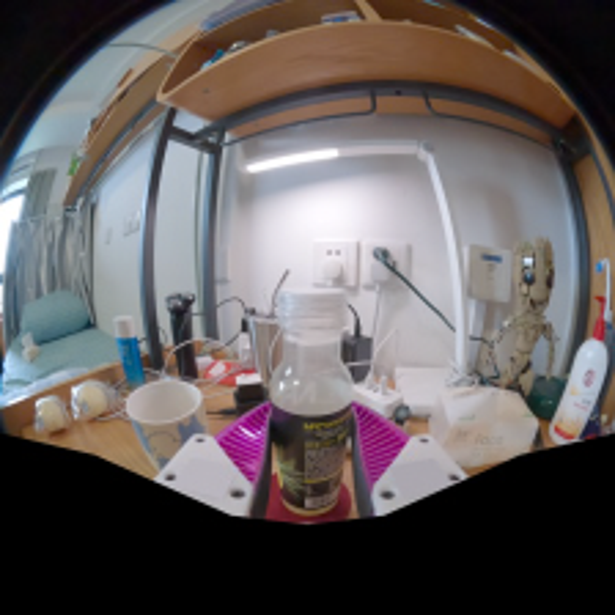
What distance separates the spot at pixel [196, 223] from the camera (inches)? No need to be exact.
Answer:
I'd estimate 21 inches.
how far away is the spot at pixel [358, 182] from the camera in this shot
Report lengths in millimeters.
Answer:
About 399 millimeters.
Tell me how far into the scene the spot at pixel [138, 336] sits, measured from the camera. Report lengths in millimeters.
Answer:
I'd estimate 769 millimeters.
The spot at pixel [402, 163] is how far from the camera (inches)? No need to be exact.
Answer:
Looks like 14 inches.
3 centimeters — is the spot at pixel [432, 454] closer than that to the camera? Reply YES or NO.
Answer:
NO
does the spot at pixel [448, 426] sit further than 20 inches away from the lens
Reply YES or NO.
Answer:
NO
